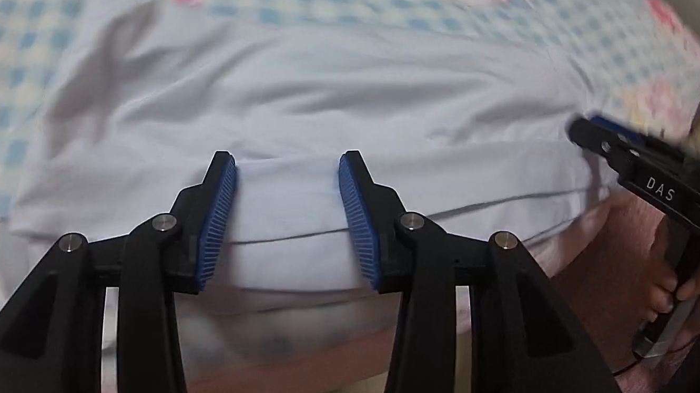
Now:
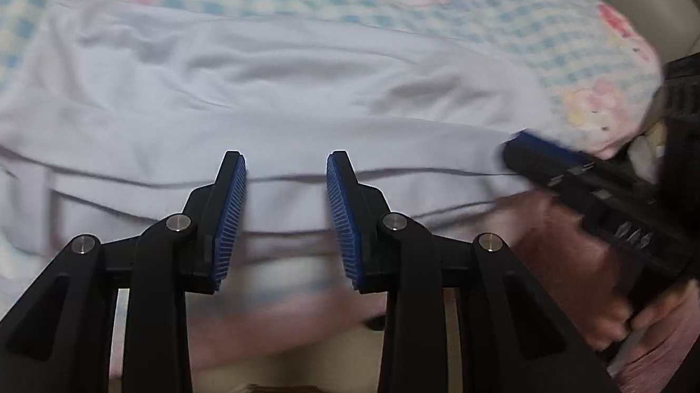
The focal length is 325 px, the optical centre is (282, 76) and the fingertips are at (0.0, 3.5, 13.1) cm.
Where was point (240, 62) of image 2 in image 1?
[308, 77]
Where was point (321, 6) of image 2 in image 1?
[384, 9]
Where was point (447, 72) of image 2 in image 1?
[518, 82]
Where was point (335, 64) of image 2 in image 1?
[411, 80]
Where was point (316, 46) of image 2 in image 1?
[388, 57]
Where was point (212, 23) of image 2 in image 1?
[270, 31]
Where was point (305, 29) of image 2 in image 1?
[374, 38]
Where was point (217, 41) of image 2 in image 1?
[280, 52]
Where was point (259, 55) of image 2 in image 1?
[329, 69]
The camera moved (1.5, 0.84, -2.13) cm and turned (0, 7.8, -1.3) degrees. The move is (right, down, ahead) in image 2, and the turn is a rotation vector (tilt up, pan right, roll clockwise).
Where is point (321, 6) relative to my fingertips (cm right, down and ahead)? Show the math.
Match in image 1: (384, 9)
Lens distortion: too large to triangulate
Estimated depth ≈ 27.5 cm
Right of the camera ≈ 3.4 cm
Down from the camera ≈ -6.1 cm
Offset = (right, down, depth) - fingertips = (3.4, -6.1, 27.5) - (0.0, 3.5, 13.1) = (3.4, -9.6, 14.4) cm
Between the fingers? no
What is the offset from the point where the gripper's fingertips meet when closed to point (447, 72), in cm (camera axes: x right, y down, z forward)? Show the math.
Match in image 1: (518, 82)
Lens distortion: too large to triangulate
Estimated depth ≈ 19.0 cm
Right of the camera ≈ 10.6 cm
Down from the camera ≈ -0.2 cm
Offset = (right, down, depth) - fingertips = (10.6, -0.2, 19.0) - (0.0, 3.5, 13.1) = (10.6, -3.7, 5.9) cm
Between the fingers? no
